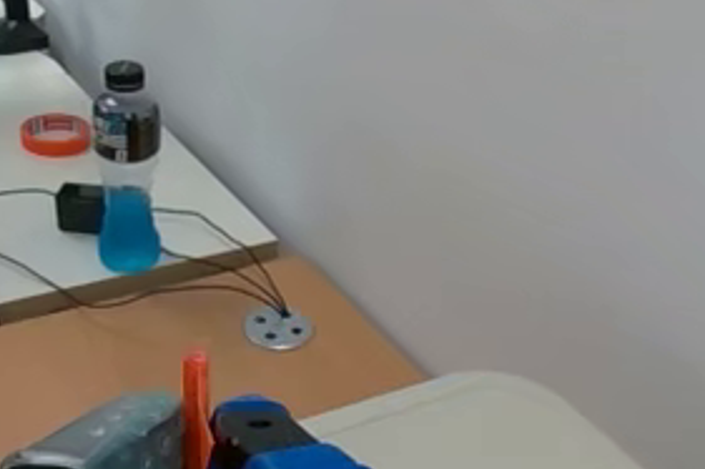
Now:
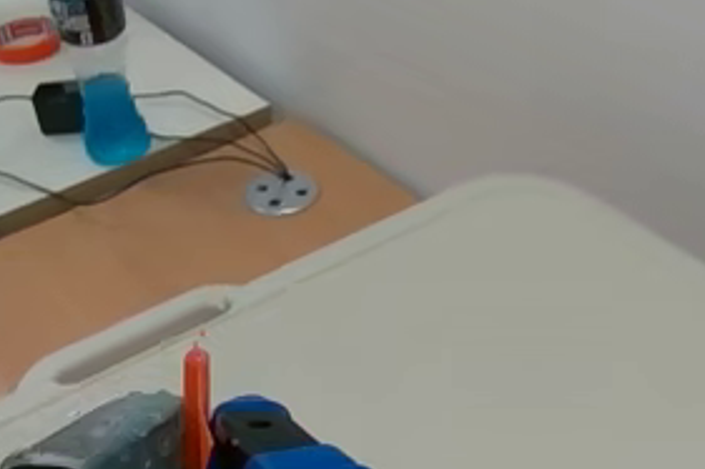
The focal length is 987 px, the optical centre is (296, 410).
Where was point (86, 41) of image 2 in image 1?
[120, 158]
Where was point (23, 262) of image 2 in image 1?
[23, 351]
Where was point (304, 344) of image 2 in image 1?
out of view
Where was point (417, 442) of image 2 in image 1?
out of view
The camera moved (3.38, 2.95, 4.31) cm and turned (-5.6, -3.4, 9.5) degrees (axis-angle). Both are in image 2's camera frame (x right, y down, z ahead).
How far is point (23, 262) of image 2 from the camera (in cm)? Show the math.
Same point in image 1: (23, 351)
Lens distortion: small
Corrected for the turn = (23, 351) rotated by (5.6, 3.4, -9.5) degrees = (69, 296)
Shift in x = 69 - 23 = 46 px
Pixels from centre = 69 - 296 = -227 px
Depth = (focal length × move right - pixels from centre × move ahead) / shift = (987 × 3.38 - (-227) × 4.31) / 46 = (3336.06 - (-978.37)) / 46 = 4314.43 / 46 = 93.8 cm
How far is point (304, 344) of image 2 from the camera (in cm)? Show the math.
Same point in image 1: out of view, so can't triangulate
Estimated depth ≈ 50.9 cm
